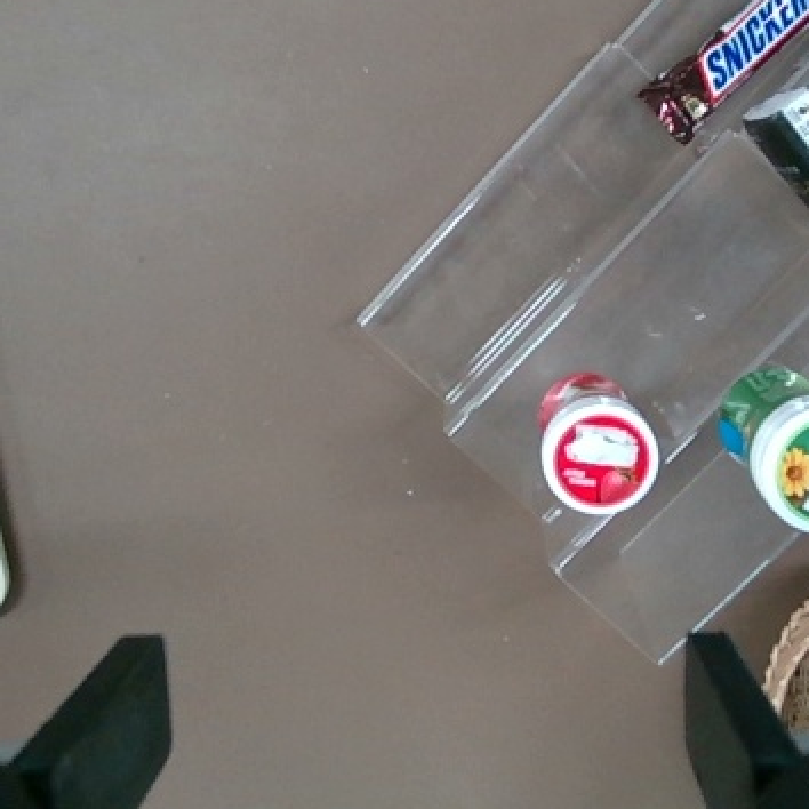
Someone directly behind the camera, looking where it looks, wants to face the red bottle @ 597,451. Should they turn left or right?
A: right B: left
A
If this photo were flipped horizontally, would the red bottle @ 597,451 appear on the left or right side of the gripper?
A: right B: left
B
